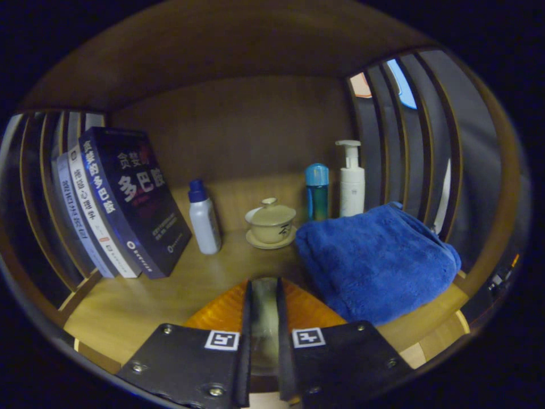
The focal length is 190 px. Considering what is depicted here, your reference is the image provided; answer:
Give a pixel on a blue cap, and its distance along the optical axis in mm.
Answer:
[197, 194], 263 mm

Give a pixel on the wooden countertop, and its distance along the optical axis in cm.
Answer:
[141, 307], 15.9 cm

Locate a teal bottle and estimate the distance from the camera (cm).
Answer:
[317, 192], 27.9 cm

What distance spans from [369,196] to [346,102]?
24.6 centimetres

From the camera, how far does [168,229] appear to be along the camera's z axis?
282 millimetres

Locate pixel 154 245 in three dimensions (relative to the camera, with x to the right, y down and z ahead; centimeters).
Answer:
(-17.2, 6.8, 22.7)

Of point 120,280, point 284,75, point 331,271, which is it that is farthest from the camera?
point 284,75

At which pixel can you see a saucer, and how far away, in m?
(271, 246), 0.280 m

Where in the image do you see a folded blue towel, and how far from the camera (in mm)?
[378,267], 148 mm

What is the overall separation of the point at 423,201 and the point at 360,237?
62.9cm

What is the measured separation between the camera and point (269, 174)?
359 mm

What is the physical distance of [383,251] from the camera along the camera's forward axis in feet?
0.557

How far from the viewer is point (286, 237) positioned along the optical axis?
28.2 cm

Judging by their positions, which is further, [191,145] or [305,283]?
[191,145]

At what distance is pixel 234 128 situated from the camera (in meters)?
0.322

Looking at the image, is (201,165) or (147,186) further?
(201,165)

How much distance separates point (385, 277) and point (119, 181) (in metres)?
0.332

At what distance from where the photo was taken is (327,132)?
349 millimetres

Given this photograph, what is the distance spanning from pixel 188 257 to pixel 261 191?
20.0 centimetres

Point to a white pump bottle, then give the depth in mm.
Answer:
(351, 182), 292 mm

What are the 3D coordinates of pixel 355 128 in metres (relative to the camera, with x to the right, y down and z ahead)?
(0.175, -0.185, 0.333)

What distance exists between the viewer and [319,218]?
0.291 meters

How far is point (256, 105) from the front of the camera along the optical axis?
314 mm
